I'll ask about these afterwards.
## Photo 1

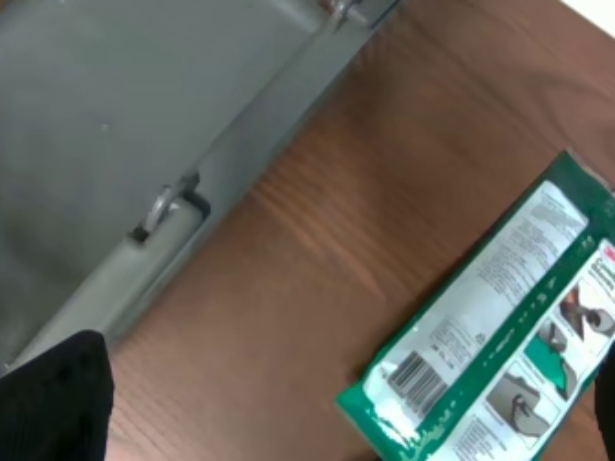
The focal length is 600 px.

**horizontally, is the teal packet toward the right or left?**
right

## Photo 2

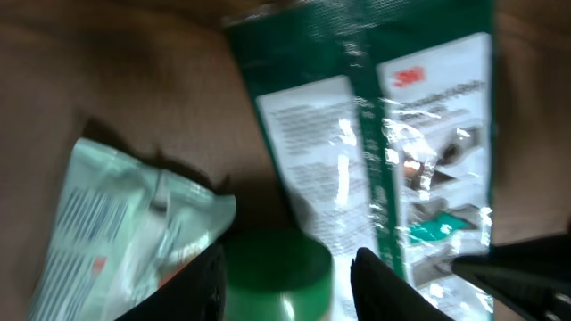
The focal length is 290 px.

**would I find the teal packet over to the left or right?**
left

